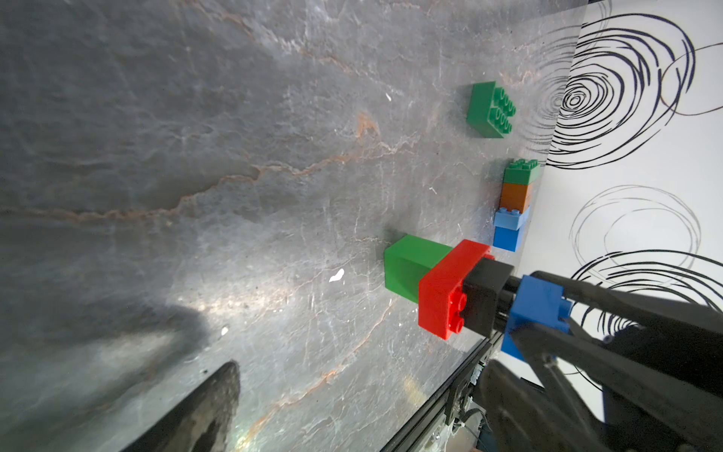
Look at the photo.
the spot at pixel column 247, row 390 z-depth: 12.3 cm
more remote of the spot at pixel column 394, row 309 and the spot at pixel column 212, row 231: The spot at pixel column 394, row 309
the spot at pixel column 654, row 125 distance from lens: 52.5 cm
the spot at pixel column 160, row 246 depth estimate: 8.5 cm
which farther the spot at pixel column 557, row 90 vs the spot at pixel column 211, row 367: The spot at pixel column 557, row 90
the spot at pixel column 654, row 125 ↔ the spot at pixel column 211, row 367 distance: 83.8 cm
